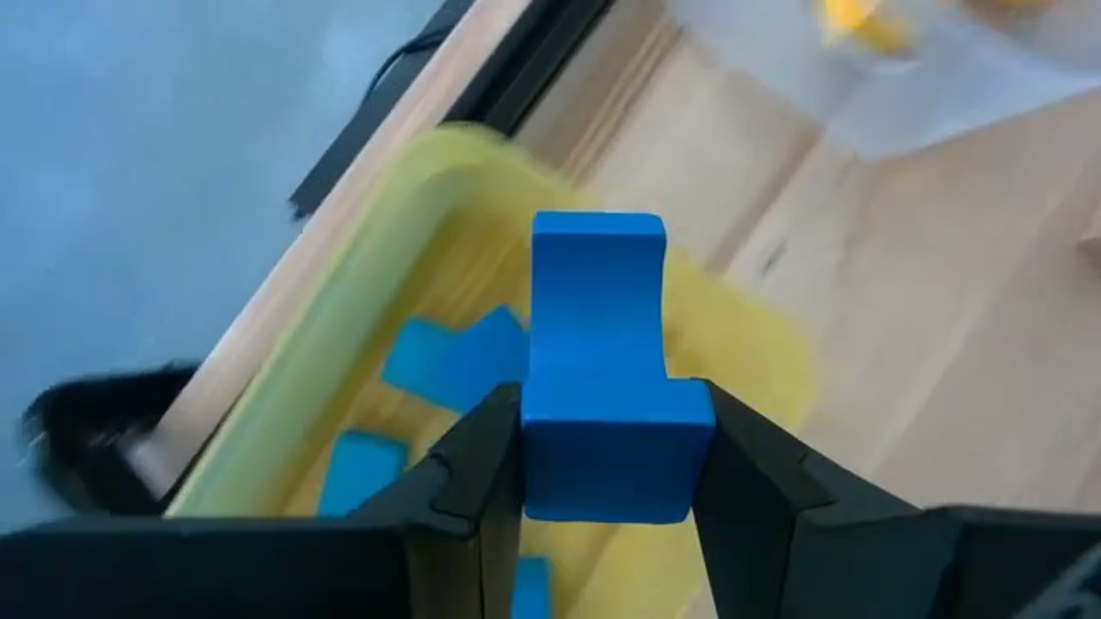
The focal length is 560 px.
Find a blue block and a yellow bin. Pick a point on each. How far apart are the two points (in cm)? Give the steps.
Blue block: pixel (616, 422), depth ≈ 8.2 cm
Yellow bin: pixel (430, 263), depth ≈ 20.6 cm
Gap in the image plane ≈ 6.5 cm
Depth gap = 20.6 - 8.2 = 12.4 cm
Total distance = sqrt(gap in the image plane^2 + depth gap^2) = sqrt(6.5^2 + 12.4^2) = 14.0 cm
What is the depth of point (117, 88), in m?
1.055
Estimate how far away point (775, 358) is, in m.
0.154
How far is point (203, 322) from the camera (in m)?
1.035
